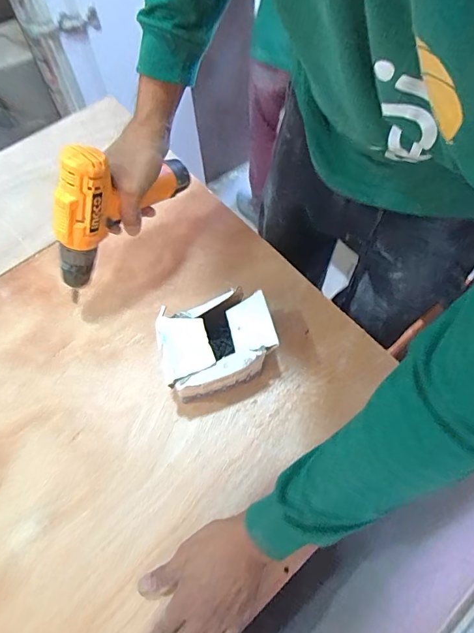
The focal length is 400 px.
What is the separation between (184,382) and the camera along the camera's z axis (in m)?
0.484

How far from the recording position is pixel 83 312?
0.629 metres

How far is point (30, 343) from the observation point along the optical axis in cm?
60.5

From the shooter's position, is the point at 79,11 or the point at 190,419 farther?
the point at 79,11

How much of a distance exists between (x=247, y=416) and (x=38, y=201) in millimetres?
527

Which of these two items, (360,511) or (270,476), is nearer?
(360,511)

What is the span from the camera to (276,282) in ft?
2.113

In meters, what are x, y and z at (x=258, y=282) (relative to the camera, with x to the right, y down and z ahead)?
(0.035, -0.054, 0.647)

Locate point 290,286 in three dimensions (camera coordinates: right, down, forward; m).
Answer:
(0.086, -0.048, 0.641)

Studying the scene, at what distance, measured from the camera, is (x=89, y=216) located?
0.471 meters

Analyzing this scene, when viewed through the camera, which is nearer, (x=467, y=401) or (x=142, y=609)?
(x=467, y=401)

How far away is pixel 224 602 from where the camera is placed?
42.7 centimetres

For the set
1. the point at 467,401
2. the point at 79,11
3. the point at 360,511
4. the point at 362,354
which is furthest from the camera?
the point at 79,11

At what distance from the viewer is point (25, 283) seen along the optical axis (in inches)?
25.67

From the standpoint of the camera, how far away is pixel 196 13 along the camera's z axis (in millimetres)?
420

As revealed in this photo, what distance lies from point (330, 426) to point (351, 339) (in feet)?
0.446

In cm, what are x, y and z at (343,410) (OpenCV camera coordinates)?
(15.0, 13.2, 56.5)

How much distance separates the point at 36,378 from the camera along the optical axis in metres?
0.585

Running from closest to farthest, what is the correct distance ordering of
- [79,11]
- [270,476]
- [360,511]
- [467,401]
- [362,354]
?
[467,401] < [360,511] < [270,476] < [362,354] < [79,11]

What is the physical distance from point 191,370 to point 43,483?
0.253 m

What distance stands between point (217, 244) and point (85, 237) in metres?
0.242

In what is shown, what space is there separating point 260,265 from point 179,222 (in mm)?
164

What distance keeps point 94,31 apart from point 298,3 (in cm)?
137.2
